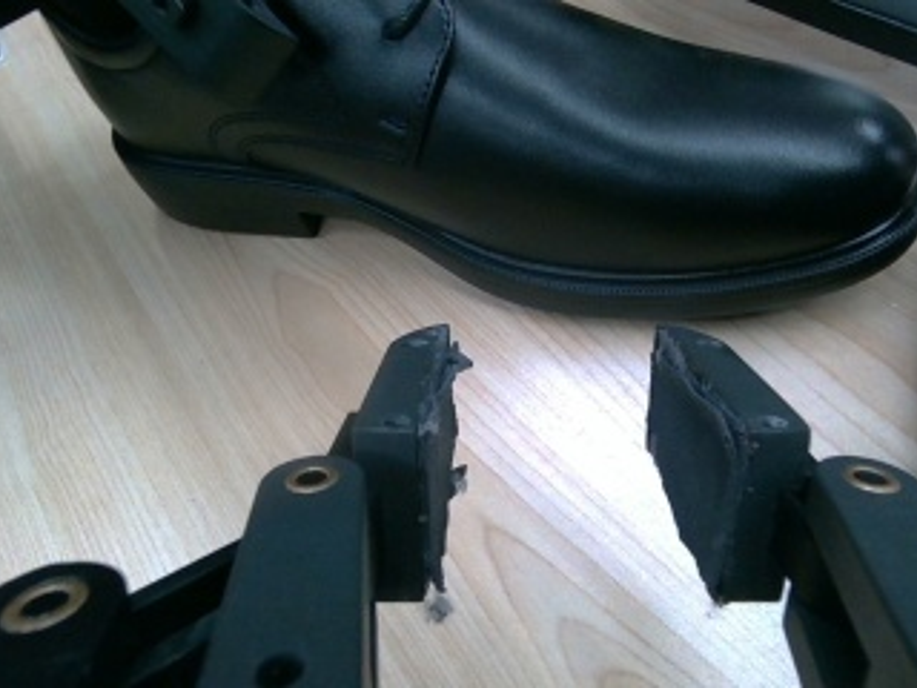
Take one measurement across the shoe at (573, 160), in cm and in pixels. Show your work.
Actual span ≈ 25.1 cm
Endpoints: (61, 38), (909, 240)
Span in pixels = √((909 - 61)² + (240 - 38)²) = 872 px
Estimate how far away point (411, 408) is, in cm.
7.7
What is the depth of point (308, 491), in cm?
6.7
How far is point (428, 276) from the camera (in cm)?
22.1
